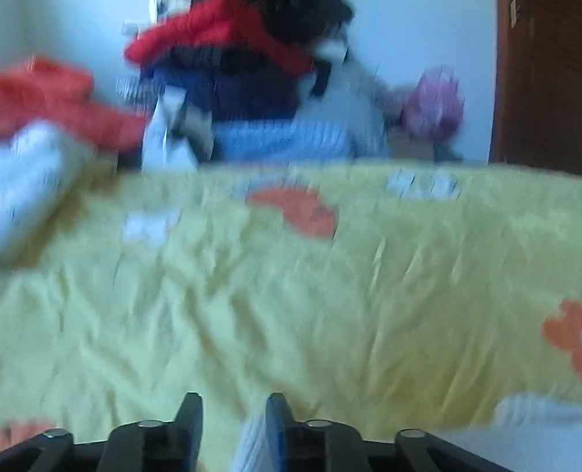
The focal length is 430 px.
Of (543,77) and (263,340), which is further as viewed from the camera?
(543,77)

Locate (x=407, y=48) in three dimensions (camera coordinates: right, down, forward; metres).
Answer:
(0.601, -0.960, 1.992)

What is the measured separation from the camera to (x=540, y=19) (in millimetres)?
1770

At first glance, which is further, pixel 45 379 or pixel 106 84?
pixel 106 84

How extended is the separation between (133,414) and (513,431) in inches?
8.25

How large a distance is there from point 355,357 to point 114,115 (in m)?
0.671

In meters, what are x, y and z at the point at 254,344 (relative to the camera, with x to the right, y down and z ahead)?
(-0.023, 0.070, 0.274)

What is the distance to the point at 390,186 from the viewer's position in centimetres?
52.8

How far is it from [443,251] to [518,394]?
179mm

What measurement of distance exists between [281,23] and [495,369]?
1.645 meters

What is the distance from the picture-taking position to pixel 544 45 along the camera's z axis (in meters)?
1.829

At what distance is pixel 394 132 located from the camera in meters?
1.834

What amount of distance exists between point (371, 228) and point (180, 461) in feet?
1.168

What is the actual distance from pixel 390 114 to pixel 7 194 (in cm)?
168.8

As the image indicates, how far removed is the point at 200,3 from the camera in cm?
140.1

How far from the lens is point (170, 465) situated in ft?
0.290

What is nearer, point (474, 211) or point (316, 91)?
point (474, 211)

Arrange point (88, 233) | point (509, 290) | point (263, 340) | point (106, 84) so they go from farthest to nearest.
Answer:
point (106, 84) → point (88, 233) → point (509, 290) → point (263, 340)

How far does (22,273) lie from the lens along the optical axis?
1.047ft

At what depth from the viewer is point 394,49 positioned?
200.0 cm

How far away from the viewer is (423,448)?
0.281 ft

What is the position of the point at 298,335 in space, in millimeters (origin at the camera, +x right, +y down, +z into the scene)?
(6, 66, 285)

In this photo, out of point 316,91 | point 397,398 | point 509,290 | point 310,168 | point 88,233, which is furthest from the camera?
point 316,91
